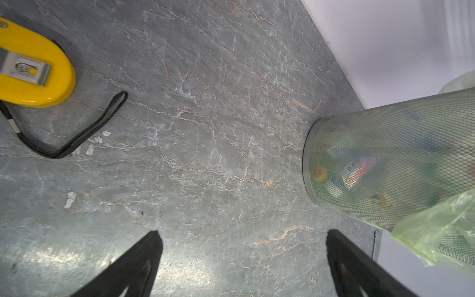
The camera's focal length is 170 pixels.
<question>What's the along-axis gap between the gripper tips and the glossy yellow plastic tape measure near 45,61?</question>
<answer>about 9.3 centimetres</answer>
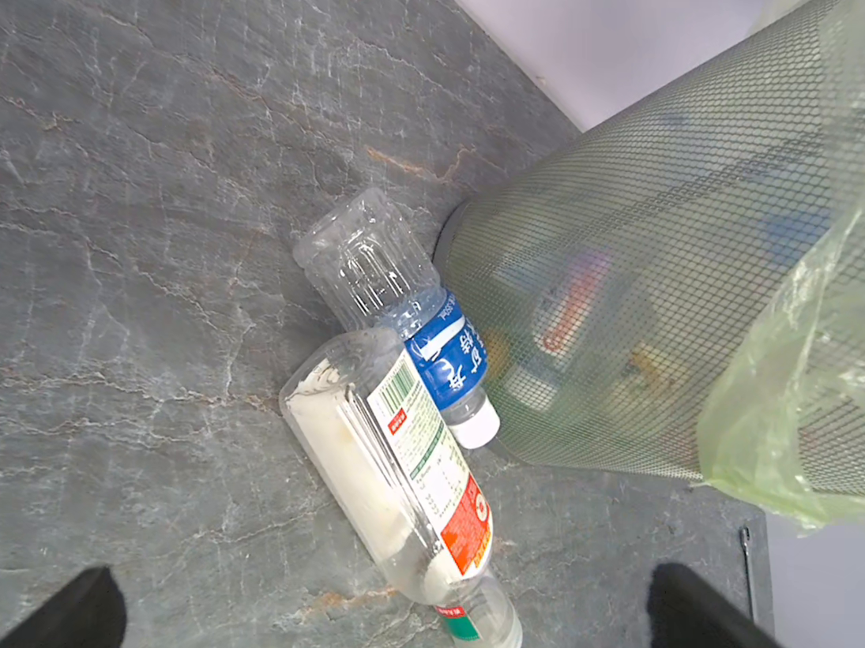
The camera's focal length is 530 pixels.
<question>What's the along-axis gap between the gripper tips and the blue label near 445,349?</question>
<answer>about 19.4 centimetres</answer>
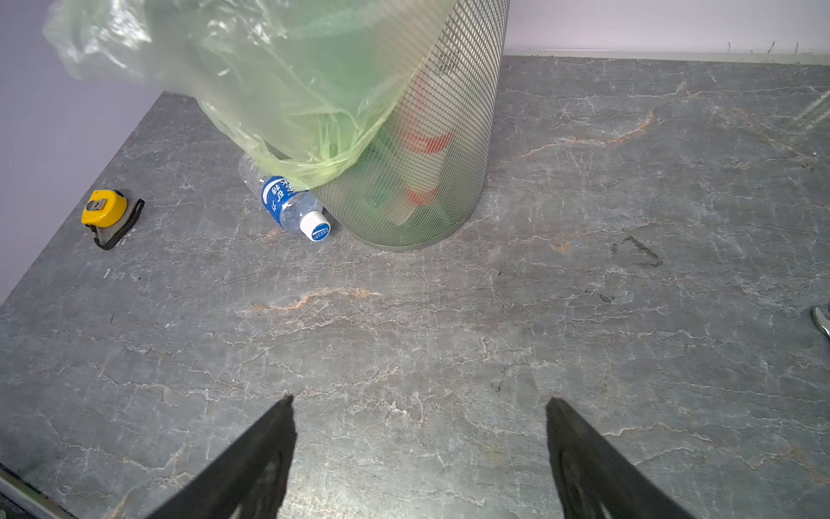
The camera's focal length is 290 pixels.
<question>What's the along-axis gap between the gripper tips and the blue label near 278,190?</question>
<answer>about 28.9 centimetres</answer>
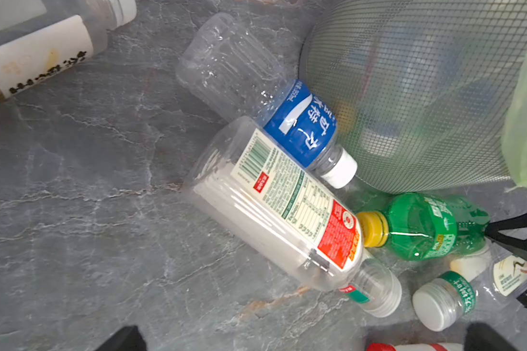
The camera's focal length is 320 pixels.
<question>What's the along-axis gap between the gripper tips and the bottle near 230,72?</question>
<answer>about 17.0 centimetres</answer>
